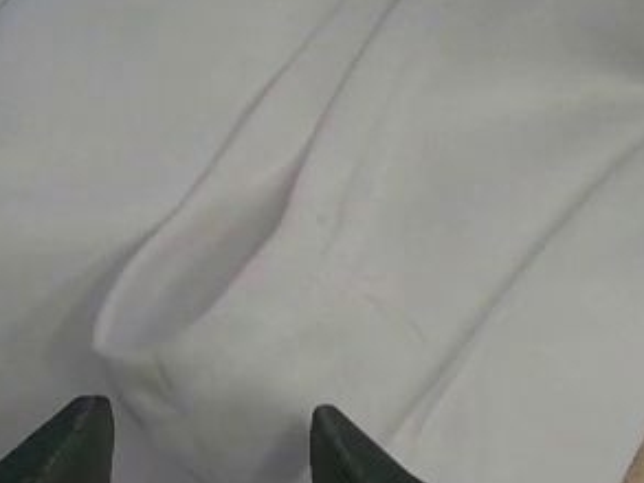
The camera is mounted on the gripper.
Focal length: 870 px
Comparing the spot at 322,440 and the spot at 317,317, the smaller distance from the camera belongs to the spot at 322,440.
From the viewpoint of this photo, the spot at 245,466 is 0.174 meters away.
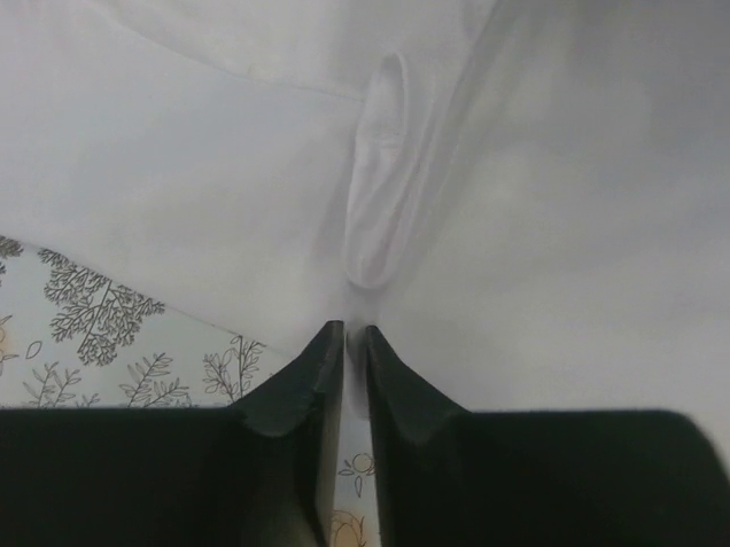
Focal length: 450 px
From the viewpoint of this photo, the spot at 541,335 is 0.166 meters away.
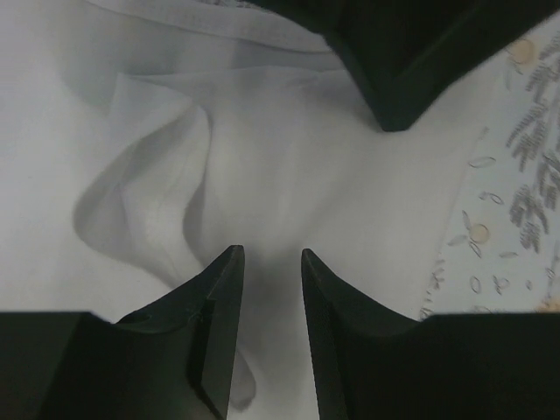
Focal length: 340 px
From the viewpoint of this photo, the spot at 485,150 is 0.164 meters away.
